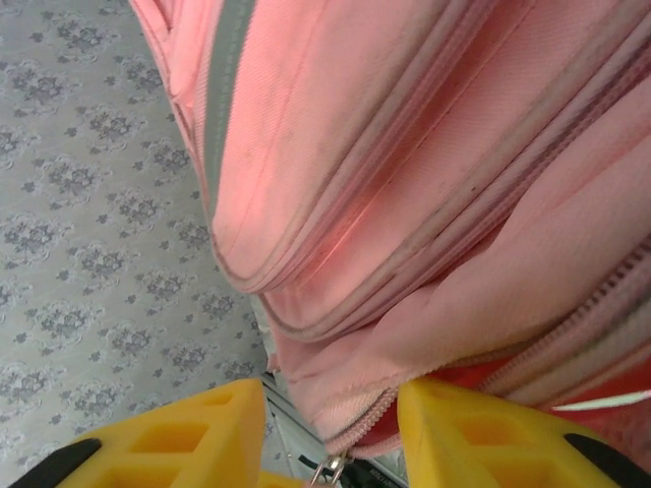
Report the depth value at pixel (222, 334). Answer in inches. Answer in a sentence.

The camera is separated from pixel (222, 334) by 23.9 inches.

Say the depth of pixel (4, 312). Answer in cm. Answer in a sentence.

The camera sees pixel (4, 312) at a depth of 46.0 centimeters.

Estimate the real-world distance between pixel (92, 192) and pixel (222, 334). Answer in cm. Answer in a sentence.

A string stretched from pixel (92, 192) to pixel (222, 334) would measure 26.9 centimeters.

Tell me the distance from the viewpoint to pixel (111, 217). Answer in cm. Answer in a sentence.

The depth of pixel (111, 217) is 51.9 centimeters.

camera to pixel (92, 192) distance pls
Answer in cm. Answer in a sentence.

The camera sees pixel (92, 192) at a depth of 50.5 centimeters.

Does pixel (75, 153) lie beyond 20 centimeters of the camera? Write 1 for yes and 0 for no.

1

